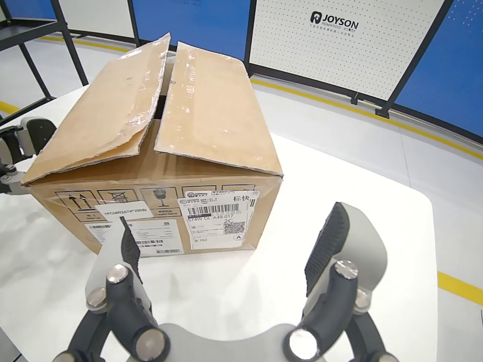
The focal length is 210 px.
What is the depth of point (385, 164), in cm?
144.5
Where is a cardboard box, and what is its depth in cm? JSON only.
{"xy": [194, 180], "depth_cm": 19.3}
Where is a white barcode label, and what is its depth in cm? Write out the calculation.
Pixel: (217, 217)
Opposite edges: (184, 220), (250, 219)
Span in the image = √((250 − 184)² + (220 − 219)²) = 66 px
Actual span ≈ 7.9 cm
Depth = focal length × actual span / span in the image = 210 × 7.9 / 66 = 25.1 cm
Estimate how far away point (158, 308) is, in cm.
26.9
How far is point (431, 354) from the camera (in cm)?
25.3
